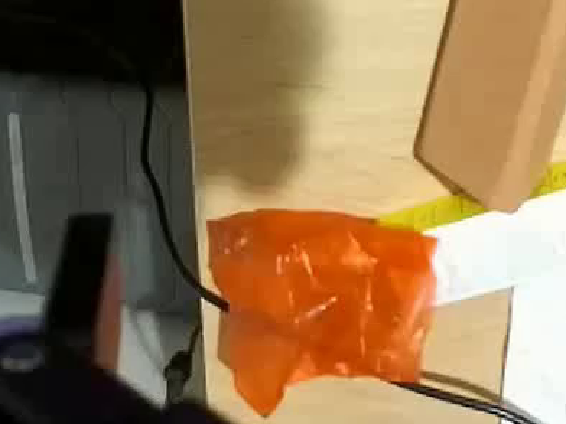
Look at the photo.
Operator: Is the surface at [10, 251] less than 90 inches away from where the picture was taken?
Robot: yes
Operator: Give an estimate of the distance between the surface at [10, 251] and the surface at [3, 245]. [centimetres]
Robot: 1.3
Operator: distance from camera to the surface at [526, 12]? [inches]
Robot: 20.6
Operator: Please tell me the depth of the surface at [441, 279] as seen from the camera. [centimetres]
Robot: 63.0
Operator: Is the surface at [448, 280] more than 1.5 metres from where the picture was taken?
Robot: no
